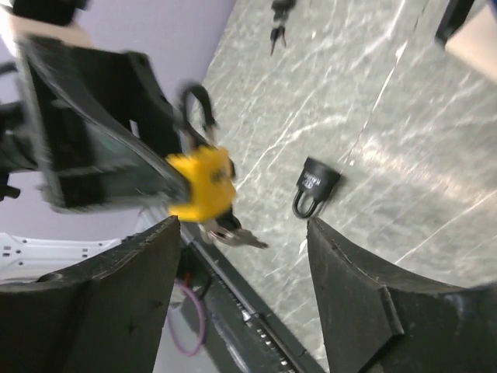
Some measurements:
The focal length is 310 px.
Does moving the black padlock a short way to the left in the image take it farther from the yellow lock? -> No
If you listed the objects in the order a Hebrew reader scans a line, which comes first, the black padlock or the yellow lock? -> The black padlock
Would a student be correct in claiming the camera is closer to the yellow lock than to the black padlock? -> Yes
